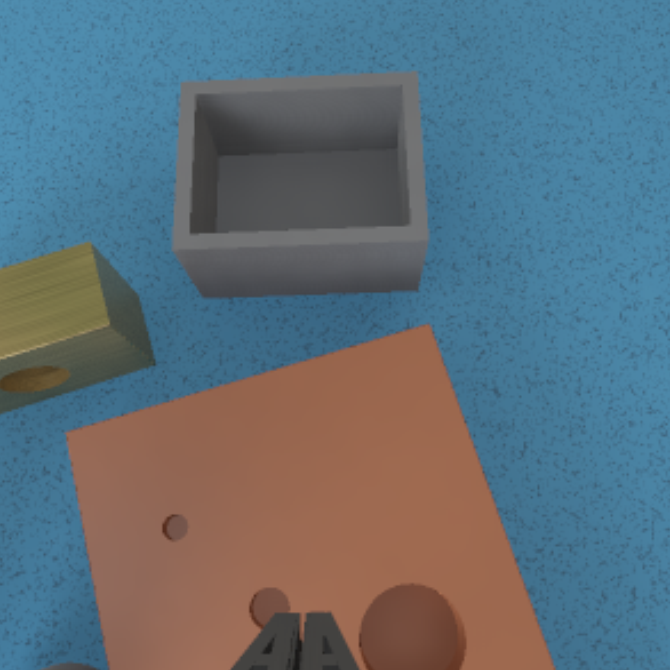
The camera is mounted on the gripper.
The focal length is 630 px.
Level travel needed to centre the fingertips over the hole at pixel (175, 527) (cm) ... 6
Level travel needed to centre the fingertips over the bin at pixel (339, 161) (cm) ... 16
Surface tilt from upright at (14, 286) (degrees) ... 90
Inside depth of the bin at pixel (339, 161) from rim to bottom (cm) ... 4
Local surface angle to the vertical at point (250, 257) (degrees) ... 2
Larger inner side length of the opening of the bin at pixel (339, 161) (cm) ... 8
